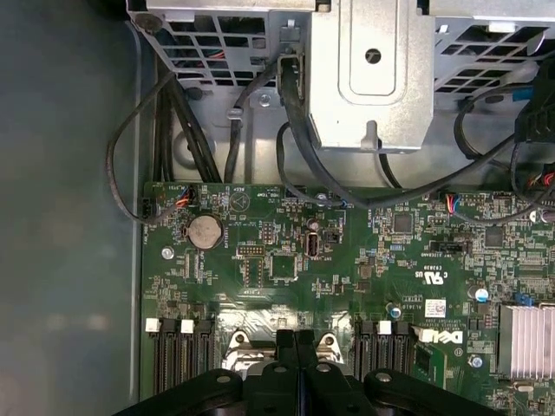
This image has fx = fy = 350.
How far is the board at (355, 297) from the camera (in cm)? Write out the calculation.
Real size ~ 23.3 cm
Endpoints: (142, 289), (513, 304)
Size in the image = sqrt((513 - 142)**2 + (304 - 289)**2) = 371 px
Depth = focal length * real size / size in the image = 350 * 23.3 / 371 = 22.0 cm
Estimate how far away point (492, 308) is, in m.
0.215
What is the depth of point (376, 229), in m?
0.214
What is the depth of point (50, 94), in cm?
12.1
